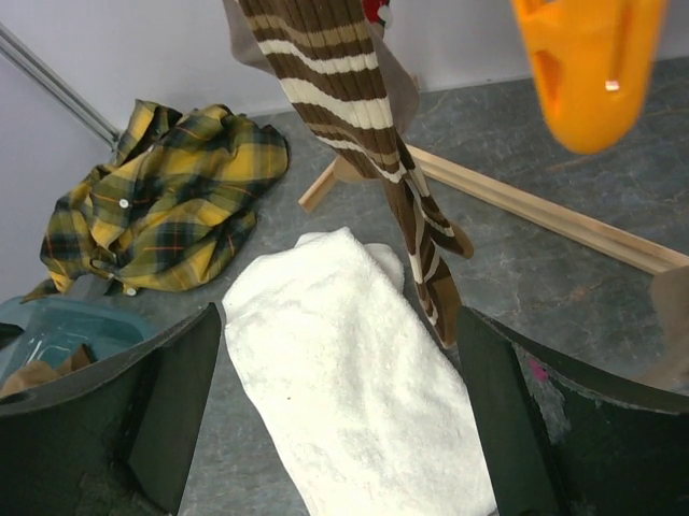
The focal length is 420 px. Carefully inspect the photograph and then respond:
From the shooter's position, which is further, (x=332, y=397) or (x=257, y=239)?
(x=257, y=239)

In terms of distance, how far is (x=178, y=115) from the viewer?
77.1 cm

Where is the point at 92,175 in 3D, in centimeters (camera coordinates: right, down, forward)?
(-44.3, -14.7, 73.7)

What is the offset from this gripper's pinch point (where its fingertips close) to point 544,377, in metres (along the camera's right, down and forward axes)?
(0.044, 0.004, -0.063)

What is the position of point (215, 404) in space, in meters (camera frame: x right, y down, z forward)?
(-0.159, 0.183, 0.524)

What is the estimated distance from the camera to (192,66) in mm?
731

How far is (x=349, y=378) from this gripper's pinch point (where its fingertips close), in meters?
0.31

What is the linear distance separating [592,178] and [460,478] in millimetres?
372

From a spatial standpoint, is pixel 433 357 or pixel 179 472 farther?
pixel 433 357

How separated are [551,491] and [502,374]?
3.0cm

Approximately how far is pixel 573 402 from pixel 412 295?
0.43 meters

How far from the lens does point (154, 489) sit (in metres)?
0.10

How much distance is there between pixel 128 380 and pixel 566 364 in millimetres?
95

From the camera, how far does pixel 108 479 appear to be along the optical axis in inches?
3.10

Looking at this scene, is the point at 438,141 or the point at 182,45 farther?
the point at 182,45

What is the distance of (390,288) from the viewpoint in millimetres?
469

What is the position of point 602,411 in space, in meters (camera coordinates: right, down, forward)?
(0.042, 0.024, 0.067)

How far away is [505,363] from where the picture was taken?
106 millimetres

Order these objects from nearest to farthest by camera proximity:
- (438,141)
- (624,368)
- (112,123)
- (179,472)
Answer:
(179,472), (624,368), (438,141), (112,123)

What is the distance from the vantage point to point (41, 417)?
0.06 metres

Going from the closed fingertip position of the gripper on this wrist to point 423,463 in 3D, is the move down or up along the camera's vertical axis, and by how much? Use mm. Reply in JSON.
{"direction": "down", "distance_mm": 173}

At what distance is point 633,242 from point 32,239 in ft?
3.14

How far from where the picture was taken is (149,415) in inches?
3.72

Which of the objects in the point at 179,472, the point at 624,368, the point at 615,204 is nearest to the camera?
the point at 179,472

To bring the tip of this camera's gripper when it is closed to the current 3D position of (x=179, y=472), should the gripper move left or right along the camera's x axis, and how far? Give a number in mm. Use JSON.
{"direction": "left", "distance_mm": 42}

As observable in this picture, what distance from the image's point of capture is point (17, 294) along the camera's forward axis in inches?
30.30

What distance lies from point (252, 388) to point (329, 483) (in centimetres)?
12.7
